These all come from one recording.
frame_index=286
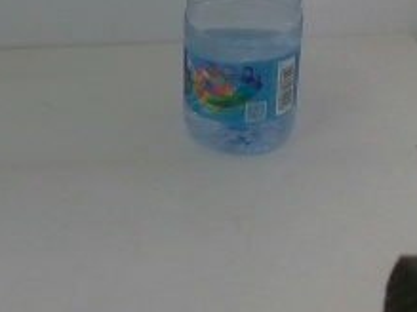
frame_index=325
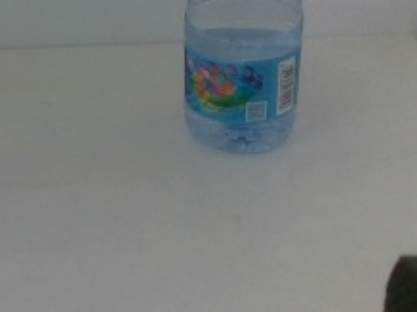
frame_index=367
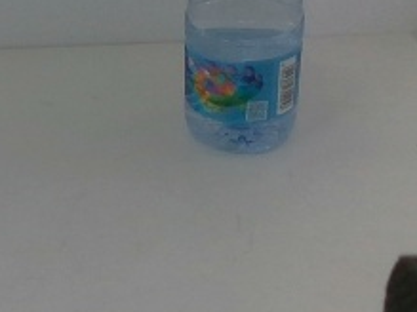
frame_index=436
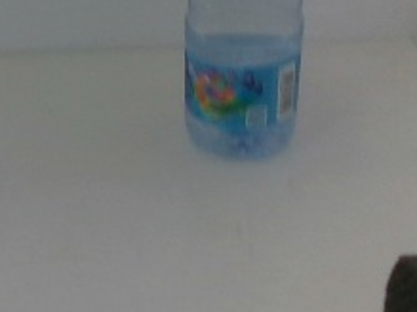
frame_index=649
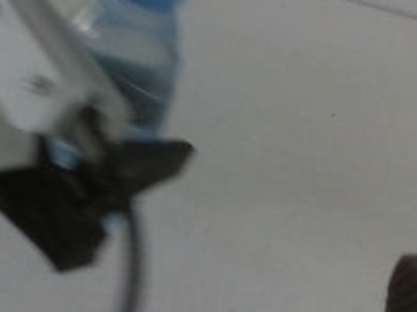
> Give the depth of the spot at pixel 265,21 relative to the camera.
About 64.1 centimeters.
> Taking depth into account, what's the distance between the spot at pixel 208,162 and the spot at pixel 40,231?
Around 23.2 centimeters.
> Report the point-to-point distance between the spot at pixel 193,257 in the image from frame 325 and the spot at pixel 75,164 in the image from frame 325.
It comes to 10.7 centimeters.
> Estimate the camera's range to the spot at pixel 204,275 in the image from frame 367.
42.1 centimeters or so.
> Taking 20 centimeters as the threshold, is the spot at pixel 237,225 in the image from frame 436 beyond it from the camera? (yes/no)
Yes.
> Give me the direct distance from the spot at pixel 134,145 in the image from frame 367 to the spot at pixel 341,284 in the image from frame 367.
That's roughly 15.9 centimeters.
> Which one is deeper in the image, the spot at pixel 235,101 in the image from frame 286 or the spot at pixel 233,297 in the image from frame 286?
The spot at pixel 235,101 in the image from frame 286 is the more distant one.
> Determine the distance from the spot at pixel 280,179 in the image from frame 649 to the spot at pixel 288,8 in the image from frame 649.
Close to 14.7 centimeters.
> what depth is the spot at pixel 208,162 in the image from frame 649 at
Looks like 57.8 centimeters.
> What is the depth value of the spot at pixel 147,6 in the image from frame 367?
64.3 centimeters.
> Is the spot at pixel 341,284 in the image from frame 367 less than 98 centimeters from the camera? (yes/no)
Yes.
